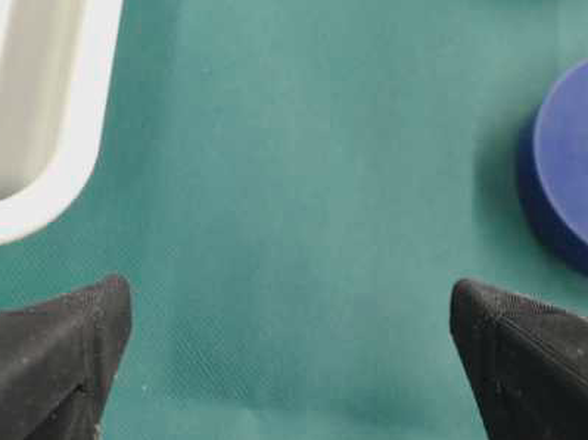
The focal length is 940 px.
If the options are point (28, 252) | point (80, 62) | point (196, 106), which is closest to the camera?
point (80, 62)

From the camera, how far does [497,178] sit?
0.299m

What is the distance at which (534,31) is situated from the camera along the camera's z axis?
319 millimetres

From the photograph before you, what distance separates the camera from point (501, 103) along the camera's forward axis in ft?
1.011

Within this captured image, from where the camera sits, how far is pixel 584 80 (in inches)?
11.54

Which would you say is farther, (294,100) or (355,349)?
(294,100)

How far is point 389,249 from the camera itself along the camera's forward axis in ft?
0.938

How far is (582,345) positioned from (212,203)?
175 millimetres

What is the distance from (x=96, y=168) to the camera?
0.284 metres

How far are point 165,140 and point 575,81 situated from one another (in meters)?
0.127

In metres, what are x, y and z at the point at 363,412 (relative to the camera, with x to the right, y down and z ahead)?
(0.020, 0.055, 0.268)

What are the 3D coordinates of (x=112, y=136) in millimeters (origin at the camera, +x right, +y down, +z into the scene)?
(-56, -26, 288)

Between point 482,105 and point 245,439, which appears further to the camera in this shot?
point 482,105

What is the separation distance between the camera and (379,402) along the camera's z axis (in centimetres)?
26.9

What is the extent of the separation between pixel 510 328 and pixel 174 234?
16.0 cm

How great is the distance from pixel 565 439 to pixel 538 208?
0.176 meters

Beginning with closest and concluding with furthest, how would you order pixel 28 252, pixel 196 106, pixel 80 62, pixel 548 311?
pixel 548 311 < pixel 80 62 < pixel 28 252 < pixel 196 106

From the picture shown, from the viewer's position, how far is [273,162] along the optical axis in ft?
0.956

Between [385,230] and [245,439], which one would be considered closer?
[245,439]

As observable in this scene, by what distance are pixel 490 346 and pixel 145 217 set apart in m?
0.156

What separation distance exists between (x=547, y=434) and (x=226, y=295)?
0.498 feet

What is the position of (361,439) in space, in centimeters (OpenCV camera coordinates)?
(1.9, 6.2, 26.5)

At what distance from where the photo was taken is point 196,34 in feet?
0.996
